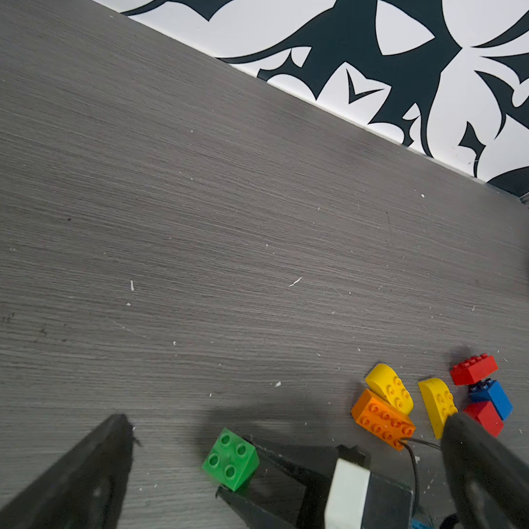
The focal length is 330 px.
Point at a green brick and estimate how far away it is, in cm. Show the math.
Position in the image: (232, 460)
Opposite edges: (212, 448), (252, 473)
Size in the image = sqrt((252 - 212)^2 + (473 - 448)^2) = 47 px
Real size: about 3.7 cm
Depth = focal length * real size / size in the image = 330 * 3.7 / 47 = 26.0 cm
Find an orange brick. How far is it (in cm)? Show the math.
Position in the image: (377, 417)
Opposite edges: (357, 402), (405, 437)
Size in the image = sqrt((405 - 357)^2 + (437 - 402)^2) = 59 px
Real size: about 6.5 cm
Depth = focal length * real size / size in the image = 330 * 6.5 / 59 = 36.4 cm
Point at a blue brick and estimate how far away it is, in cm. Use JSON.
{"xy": [488, 389], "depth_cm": 44.0}
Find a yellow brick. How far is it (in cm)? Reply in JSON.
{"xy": [384, 383], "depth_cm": 38.4}
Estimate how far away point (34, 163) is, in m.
0.330
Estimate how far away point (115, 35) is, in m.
0.453
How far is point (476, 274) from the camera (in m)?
0.598
